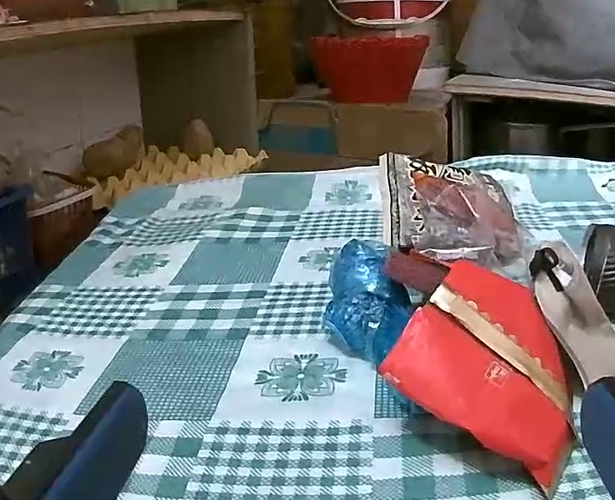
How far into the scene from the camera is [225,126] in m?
0.97

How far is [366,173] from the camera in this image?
59.9cm

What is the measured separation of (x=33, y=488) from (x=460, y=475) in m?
0.18

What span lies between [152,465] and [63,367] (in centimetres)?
11.1

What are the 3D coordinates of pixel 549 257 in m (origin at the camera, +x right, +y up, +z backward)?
(0.112, -0.004, -0.228)

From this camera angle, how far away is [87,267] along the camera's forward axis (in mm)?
434

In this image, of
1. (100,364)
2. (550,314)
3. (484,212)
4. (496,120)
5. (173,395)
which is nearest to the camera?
(550,314)

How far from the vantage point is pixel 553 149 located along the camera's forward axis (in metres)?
1.00

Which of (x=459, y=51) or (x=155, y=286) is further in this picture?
(x=459, y=51)

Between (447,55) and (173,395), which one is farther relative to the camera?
(447,55)

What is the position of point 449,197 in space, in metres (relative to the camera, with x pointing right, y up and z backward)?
(0.098, 0.036, -0.356)

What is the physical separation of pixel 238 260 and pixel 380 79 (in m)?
0.63

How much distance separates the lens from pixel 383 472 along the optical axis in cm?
21.4

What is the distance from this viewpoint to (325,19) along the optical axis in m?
1.16

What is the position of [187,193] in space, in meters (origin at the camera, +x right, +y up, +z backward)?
(-0.136, 0.063, -0.587)

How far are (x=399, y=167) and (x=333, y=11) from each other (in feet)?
2.82

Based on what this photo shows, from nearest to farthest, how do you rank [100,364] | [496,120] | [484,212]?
[100,364] < [484,212] < [496,120]

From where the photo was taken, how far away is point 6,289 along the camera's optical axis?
51.3cm

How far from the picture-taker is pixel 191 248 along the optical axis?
0.45m

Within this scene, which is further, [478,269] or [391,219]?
[391,219]

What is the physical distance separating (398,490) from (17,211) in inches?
19.34

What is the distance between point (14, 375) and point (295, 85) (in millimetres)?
1050

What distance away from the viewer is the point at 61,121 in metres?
0.83
